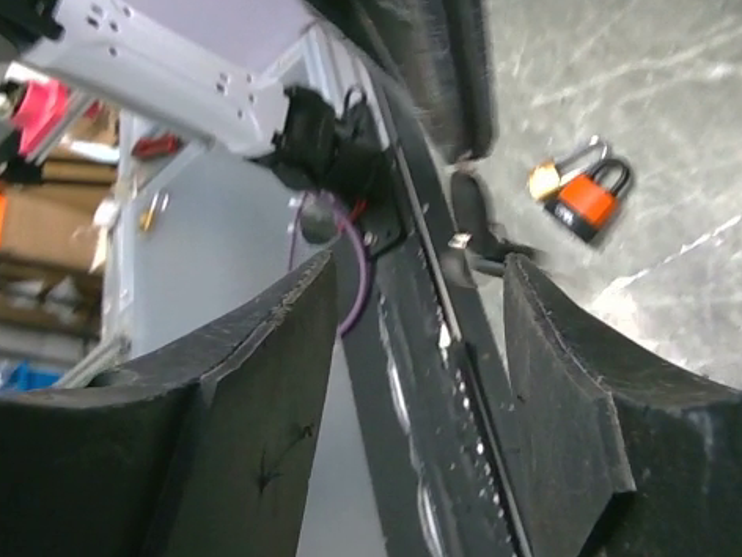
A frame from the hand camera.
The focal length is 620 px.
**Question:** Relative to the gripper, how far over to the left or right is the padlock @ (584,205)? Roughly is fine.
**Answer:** right: 12 centimetres

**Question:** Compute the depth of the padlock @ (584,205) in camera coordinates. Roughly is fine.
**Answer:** 49 centimetres

